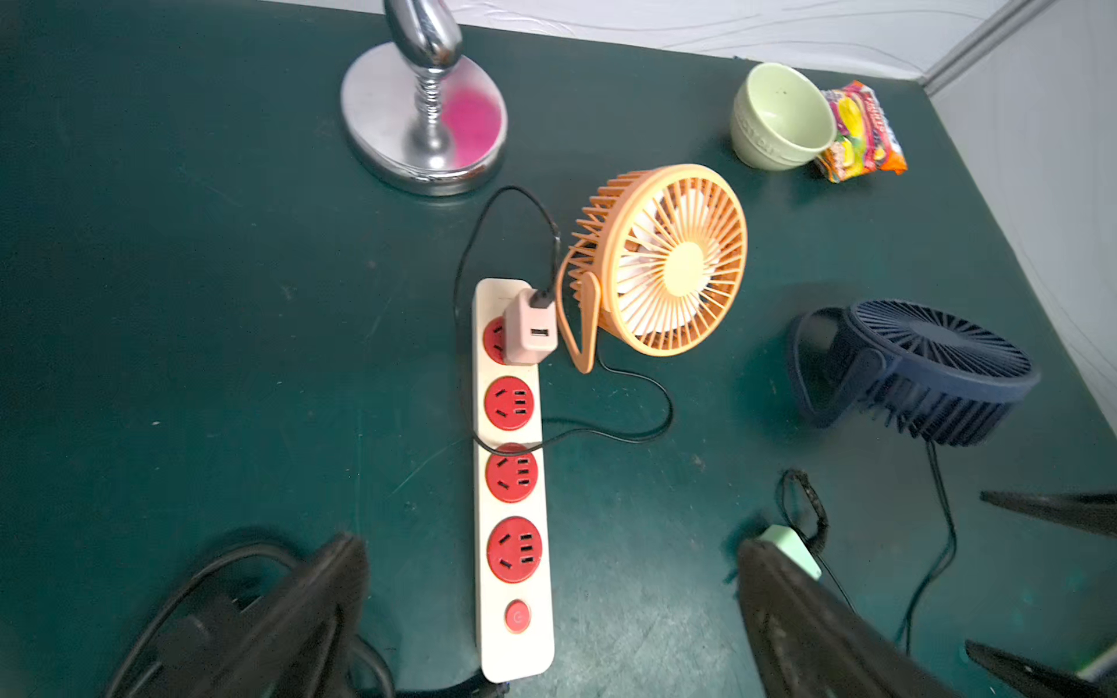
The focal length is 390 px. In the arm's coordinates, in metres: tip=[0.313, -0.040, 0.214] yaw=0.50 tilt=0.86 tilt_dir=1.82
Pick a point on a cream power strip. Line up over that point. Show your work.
Cream power strip: pixel (513, 646)
Spot straight below the gripper: (480, 518)
Offset right in the image ≈ 0.024 m
Offset up in the image ≈ -0.067 m
Image right, in the arm's axes = (cos(yaw), sin(yaw)) = (cos(0.50), sin(0.50)) = (0.878, 0.479)
Image up, in the arm's axes = (-sin(yaw), cos(yaw)) = (-0.479, 0.878)
Move = offset right × image right + offset up × image up = 0.024 × (0.878, 0.479) + (-0.067) × (-0.479, 0.878) = (0.053, -0.047) m
Goal = tip + move = (0.313, -0.040) + (0.053, -0.047) = (0.366, -0.087) m
Length of the move = √(0.053² + (-0.047)²) = 0.071 m
Lined up before the move (within 0.02 m)? 0.071 ≥ 0.02, so no
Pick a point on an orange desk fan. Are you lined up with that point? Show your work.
Orange desk fan: pixel (671, 259)
Spot straight below the gripper: (480, 518)
Offset right in the image ≈ 0.115 m
Offset up in the image ≈ 0.156 m
Image right, in the arm's axes = (cos(yaw), sin(yaw)) = (cos(0.50), sin(0.50)) = (0.878, 0.479)
Image up, in the arm's axes = (-sin(yaw), cos(yaw)) = (-0.479, 0.878)
Move = offset right × image right + offset up × image up = 0.115 × (0.878, 0.479) + 0.156 × (-0.479, 0.878) = (0.026, 0.192) m
Goal = tip + move = (0.313, -0.040) + (0.026, 0.192) = (0.339, 0.152) m
Length of the move = √(0.026² + 0.192²) = 0.194 m
Lined up (within 0.02 m)? 0.194 ≥ 0.02, so no
